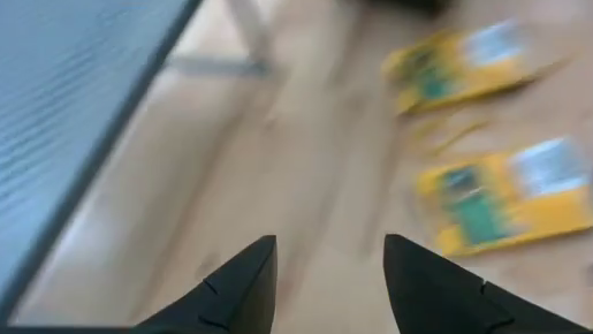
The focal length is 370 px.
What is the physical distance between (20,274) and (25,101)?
0.125 m

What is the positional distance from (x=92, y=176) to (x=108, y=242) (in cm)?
15.5

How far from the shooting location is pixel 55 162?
0.212 m

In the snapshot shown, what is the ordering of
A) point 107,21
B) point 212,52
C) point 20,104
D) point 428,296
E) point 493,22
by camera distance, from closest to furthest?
point 428,296 → point 20,104 → point 107,21 → point 493,22 → point 212,52

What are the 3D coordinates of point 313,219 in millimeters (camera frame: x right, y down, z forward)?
(14, 43, 307)

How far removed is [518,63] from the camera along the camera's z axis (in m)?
0.332

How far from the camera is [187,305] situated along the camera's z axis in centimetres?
6.3

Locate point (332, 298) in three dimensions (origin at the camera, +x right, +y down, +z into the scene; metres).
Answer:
(0.027, 0.098, 0.272)

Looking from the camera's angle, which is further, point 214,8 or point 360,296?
point 214,8

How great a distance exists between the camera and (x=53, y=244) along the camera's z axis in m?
0.194

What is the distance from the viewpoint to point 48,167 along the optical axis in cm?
21.2

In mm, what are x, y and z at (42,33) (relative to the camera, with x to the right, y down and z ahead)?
(-193, -101, 285)

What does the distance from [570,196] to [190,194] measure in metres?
0.305

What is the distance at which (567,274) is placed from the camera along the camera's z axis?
0.245 m

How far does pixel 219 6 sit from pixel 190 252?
319mm

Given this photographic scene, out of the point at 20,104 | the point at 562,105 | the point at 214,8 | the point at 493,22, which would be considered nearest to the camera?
the point at 20,104

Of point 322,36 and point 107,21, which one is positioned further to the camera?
point 322,36

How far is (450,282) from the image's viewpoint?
0.242 ft

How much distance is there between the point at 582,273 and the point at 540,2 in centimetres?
26.7

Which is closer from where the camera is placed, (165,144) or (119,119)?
(119,119)

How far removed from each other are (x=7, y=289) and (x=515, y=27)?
0.439 meters

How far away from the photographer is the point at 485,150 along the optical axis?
304mm

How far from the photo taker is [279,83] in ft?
1.281
